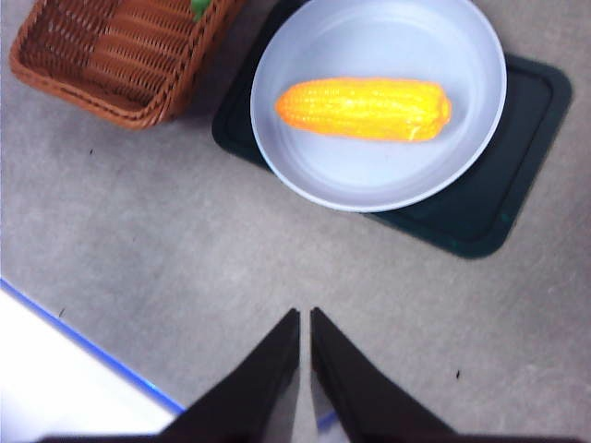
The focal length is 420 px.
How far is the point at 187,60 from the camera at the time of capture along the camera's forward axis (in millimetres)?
341

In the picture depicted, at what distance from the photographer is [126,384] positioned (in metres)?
0.354

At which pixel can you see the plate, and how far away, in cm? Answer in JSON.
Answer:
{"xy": [305, 55], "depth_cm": 36.9}

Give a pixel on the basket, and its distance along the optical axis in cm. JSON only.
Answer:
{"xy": [111, 55], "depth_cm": 43.1}

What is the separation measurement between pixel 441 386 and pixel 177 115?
0.322m

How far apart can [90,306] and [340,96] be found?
288mm

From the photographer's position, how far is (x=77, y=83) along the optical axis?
38.8 centimetres

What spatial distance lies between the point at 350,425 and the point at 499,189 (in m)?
0.290

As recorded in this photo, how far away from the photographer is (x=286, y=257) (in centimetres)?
34.7

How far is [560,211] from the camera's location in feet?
1.001

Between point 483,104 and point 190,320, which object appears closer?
point 483,104

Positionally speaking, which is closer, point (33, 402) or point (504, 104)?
point (504, 104)

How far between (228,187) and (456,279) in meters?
0.206

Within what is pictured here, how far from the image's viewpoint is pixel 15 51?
37.5cm

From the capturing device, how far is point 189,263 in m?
0.366

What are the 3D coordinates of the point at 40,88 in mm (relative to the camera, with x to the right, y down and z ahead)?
(-231, -117, 368)

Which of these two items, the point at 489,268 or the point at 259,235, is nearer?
the point at 489,268

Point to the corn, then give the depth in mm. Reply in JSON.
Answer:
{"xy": [365, 109], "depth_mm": 308}

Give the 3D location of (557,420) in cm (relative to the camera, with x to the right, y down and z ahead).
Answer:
(16.9, 13.3, 27.6)

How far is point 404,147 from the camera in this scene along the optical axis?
338 mm
